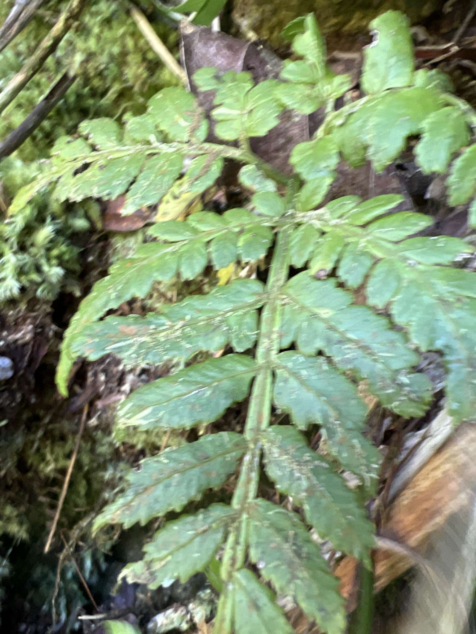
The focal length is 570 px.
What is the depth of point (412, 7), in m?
0.266
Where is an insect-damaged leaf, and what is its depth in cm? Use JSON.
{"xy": [174, 479], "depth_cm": 16.0}
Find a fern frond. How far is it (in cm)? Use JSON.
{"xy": [179, 327], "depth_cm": 18.8}
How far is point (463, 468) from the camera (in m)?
0.188
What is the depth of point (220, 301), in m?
0.193
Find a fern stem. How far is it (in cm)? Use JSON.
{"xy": [259, 404], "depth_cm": 17.2}
